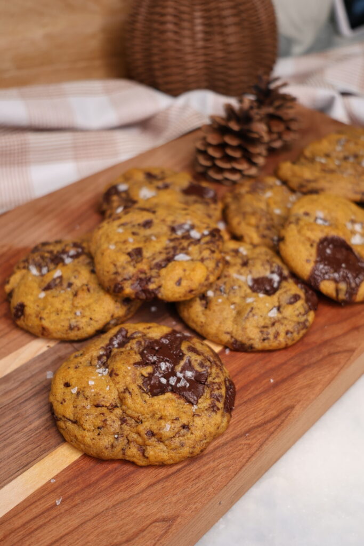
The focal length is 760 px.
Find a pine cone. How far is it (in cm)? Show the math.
Position in the image: (233, 144)
Edges: (212, 180), (256, 103)
Span in pixels = √((256 − 212)² + (180 − 103)²) = 89 px
Physical span ≈ 5.6 cm
Depth = focal length × physical span / span in pixels = 760 × 5.6 / 89 = 47.8 cm
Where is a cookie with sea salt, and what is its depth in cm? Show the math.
Position in the image: (143, 395)
Edges: (49, 399), (234, 392)
Span in pixels = √((234 − 49)² + (399 − 392)²) = 185 px
Physical span ≈ 8.3 cm
Depth = focal length × physical span / span in pixels = 760 × 8.3 / 185 = 34.1 cm
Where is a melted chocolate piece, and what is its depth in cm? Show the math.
Position in the image: (167, 370)
Edges: (151, 340), (197, 402)
Span in pixels = √((197 − 151)² + (402 − 340)²) = 77 px
Physical span ≈ 3.5 cm
Depth = focal length × physical span / span in pixels = 760 × 3.5 / 77 = 34.5 cm
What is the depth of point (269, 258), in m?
0.40
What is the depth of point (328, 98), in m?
0.56
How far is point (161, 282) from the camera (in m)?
0.37
